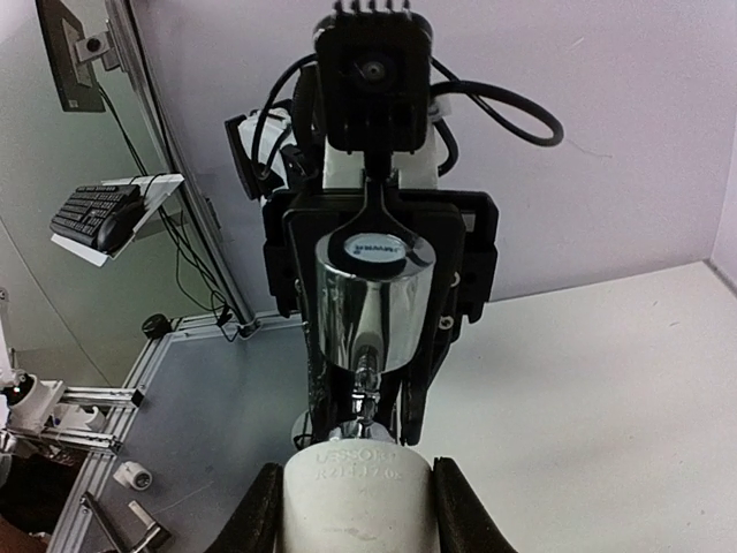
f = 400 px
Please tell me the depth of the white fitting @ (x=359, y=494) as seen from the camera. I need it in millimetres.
The camera is 74mm from the white fitting @ (x=359, y=494).
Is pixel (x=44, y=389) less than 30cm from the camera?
Nope.
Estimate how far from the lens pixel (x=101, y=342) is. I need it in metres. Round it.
About 1.45m from the camera.
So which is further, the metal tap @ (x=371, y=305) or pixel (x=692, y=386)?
The farther one is pixel (x=692, y=386).
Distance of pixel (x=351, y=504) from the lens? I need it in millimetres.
Roughly 72mm.
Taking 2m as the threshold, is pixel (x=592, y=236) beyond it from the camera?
Nope.
